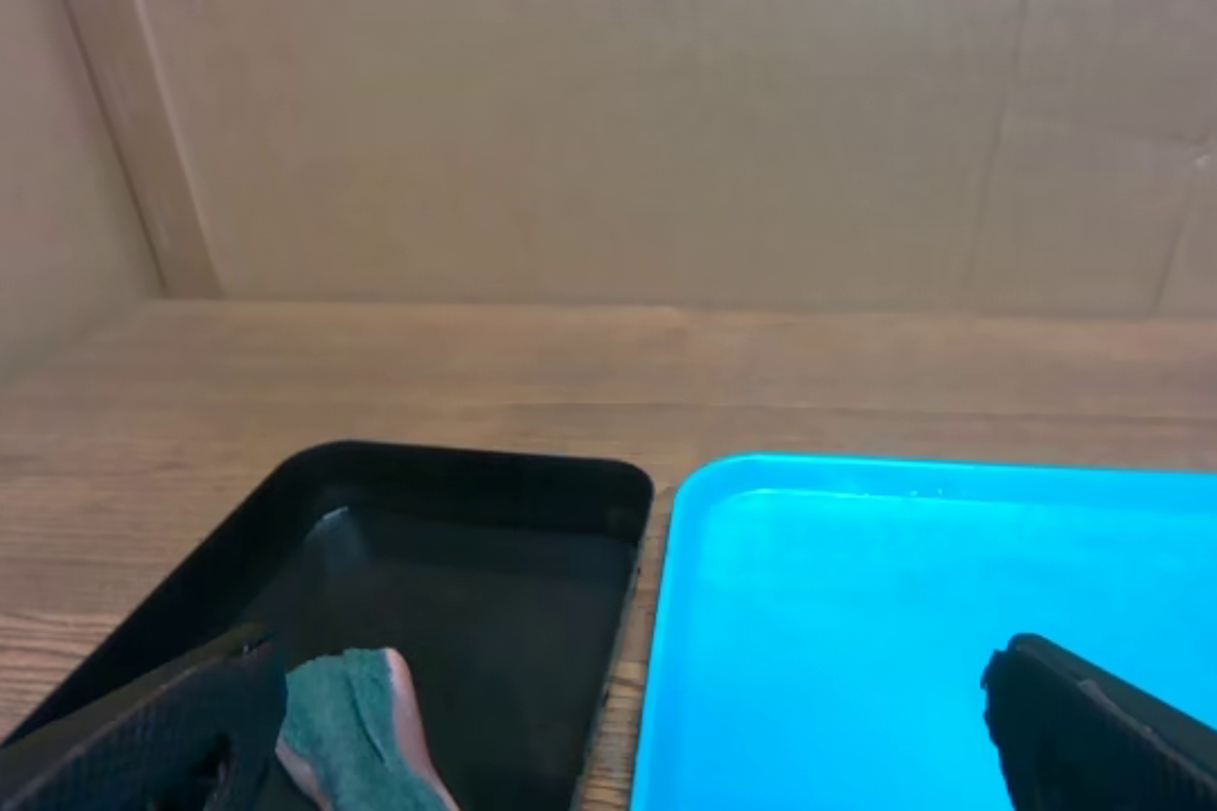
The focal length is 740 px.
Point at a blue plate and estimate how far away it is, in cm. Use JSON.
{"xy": [859, 571], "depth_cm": 33.6}
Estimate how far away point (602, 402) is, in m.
0.480
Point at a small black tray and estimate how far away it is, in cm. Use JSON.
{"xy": [449, 555], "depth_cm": 35.7}
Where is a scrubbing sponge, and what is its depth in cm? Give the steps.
Pixel: (350, 742)
Edges: (287, 768), (419, 722)
Apparent size = √((419 - 287)² + (768 - 722)²) = 140 px
Actual size ≈ 4.6 cm
Distance from the camera = focal length · actual size / apparent size = 740 · 4.6 / 140 = 24.3 cm
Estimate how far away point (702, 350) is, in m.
0.540
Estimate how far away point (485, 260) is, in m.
0.622
